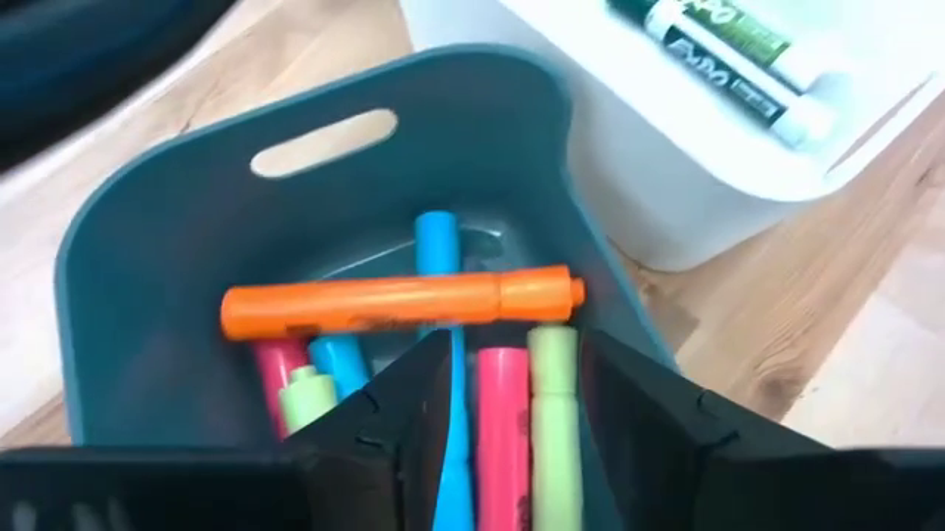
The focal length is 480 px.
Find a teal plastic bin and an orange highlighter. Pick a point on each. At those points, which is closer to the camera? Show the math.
Teal plastic bin: at (133, 266), depth ≈ 12.9 cm
Orange highlighter: at (399, 300), depth ≈ 15.5 cm
Depths: 12.9 < 15.5
Closer: teal plastic bin
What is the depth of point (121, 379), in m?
0.118
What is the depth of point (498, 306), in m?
0.156
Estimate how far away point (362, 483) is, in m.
0.047
